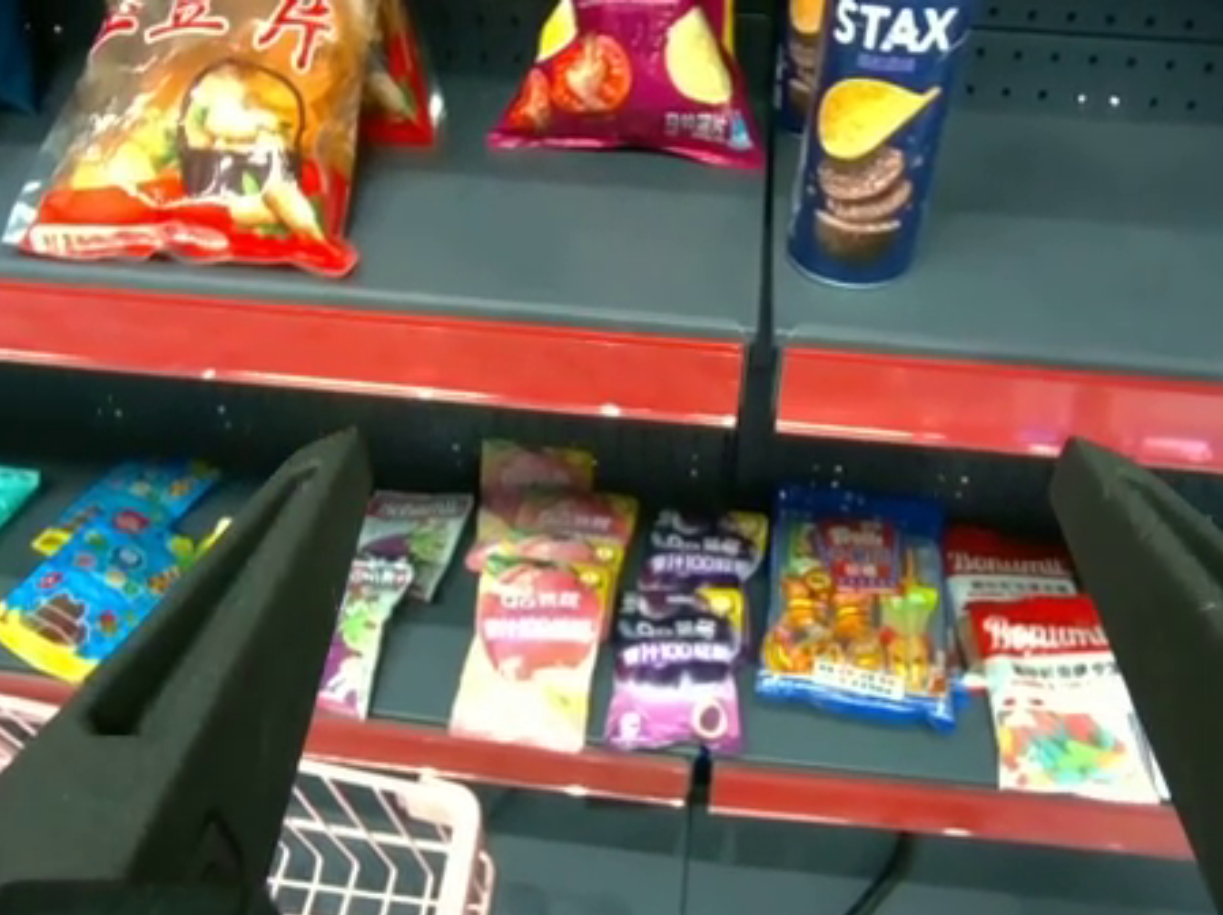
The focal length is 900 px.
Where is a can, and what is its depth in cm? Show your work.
Location: (853, 200)
Endpoints: (807, 126), (935, 151)
Span in pixels = sqrt((935 - 807)**2 + (151 - 126)**2) = 130 px
True span ~ 6.0 cm
Distance = focal length * true span / span in pixels = 900 * 6.0 / 130 = 41.5 cm
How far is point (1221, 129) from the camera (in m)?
0.61
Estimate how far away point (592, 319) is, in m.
0.42
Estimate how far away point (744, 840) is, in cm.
108.0
